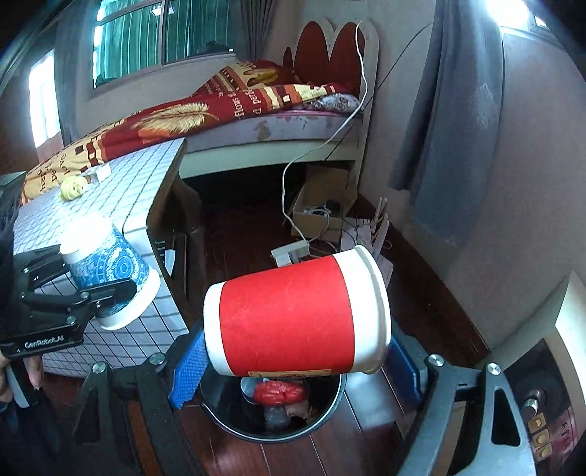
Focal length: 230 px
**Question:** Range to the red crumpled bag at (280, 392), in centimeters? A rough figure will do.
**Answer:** Looks like 37 cm.

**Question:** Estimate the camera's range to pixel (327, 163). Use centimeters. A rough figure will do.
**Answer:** Somewhere near 99 cm.

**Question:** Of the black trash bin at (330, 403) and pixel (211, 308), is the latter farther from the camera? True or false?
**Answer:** False

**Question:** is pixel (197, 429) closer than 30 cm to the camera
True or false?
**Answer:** False

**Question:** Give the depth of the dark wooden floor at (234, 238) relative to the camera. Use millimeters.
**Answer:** Its depth is about 912 mm.

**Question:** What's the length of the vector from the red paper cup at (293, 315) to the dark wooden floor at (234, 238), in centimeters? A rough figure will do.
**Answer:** roughly 87 cm

